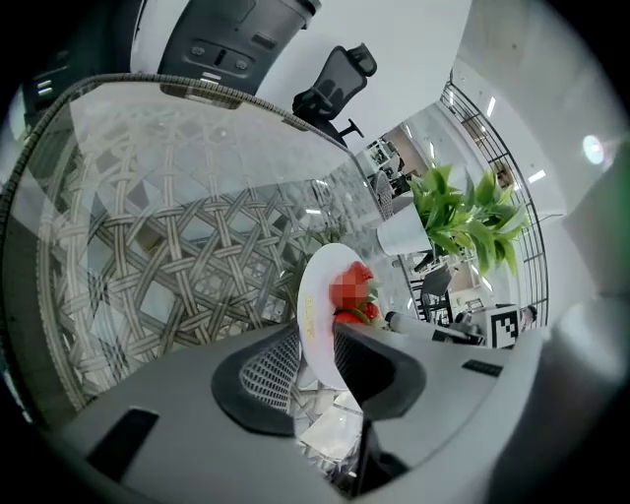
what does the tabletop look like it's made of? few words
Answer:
clear glass over woven wicker
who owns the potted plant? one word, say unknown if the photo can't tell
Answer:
Unknown
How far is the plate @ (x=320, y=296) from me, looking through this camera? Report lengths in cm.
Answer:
12.9 centimeters
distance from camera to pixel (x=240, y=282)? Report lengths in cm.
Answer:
11.1 centimeters
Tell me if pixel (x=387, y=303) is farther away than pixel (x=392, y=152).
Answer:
no
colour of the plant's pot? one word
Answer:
White
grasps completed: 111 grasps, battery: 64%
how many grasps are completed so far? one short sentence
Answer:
111 grasps are completed.
